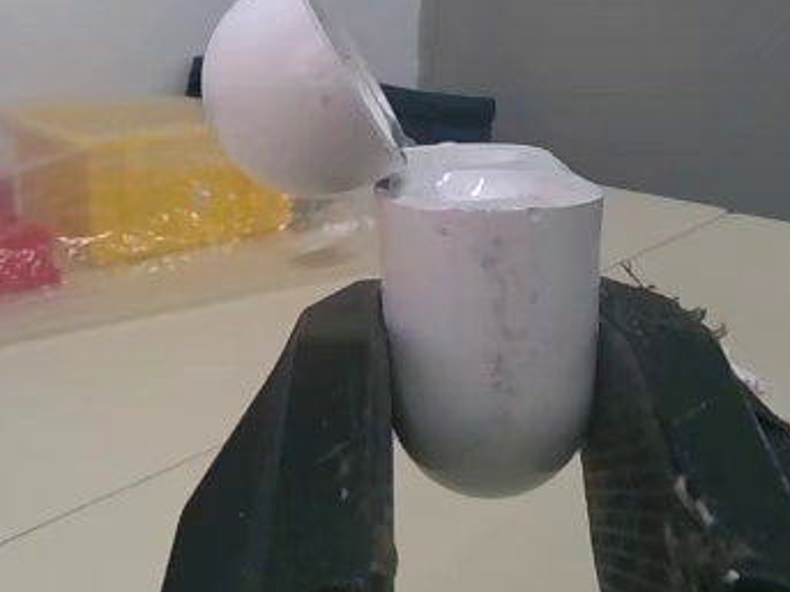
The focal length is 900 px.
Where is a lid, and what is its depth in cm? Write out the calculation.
Location: (300, 114)
Opposite edges: (231, 7), (347, 190)
Size in the image = √((347 - 231)² + (190 - 7)²) = 217 px
Actual size ≈ 2.0 cm
Distance = focal length × actual size / size in the image = 900 × 2.0 / 217 = 8.3 cm
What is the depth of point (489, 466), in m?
0.079
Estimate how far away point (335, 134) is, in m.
0.079
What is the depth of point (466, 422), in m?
0.078
